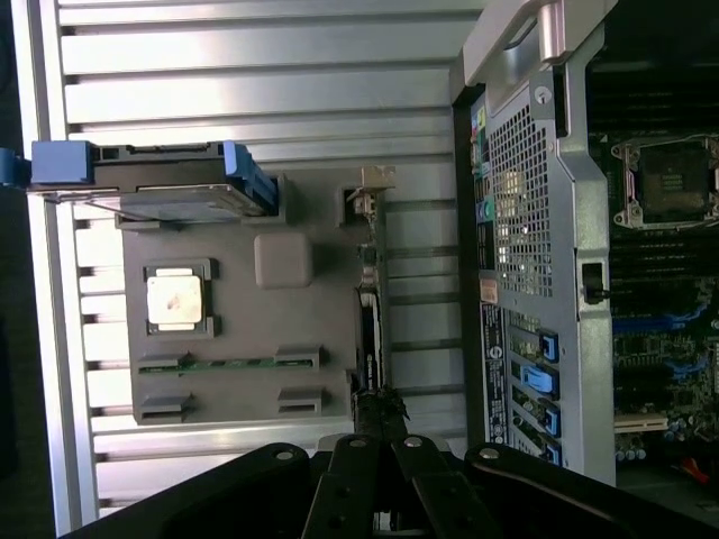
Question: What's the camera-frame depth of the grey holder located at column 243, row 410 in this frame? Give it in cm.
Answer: 36.7 cm

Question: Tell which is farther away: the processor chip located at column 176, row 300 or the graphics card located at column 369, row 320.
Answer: The processor chip

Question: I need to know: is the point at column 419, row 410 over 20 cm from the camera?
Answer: Yes

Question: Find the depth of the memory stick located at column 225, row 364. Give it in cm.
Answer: 35.2 cm

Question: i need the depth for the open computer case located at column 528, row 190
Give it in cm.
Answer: 25.7 cm

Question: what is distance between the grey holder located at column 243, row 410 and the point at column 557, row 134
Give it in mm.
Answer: 306 mm

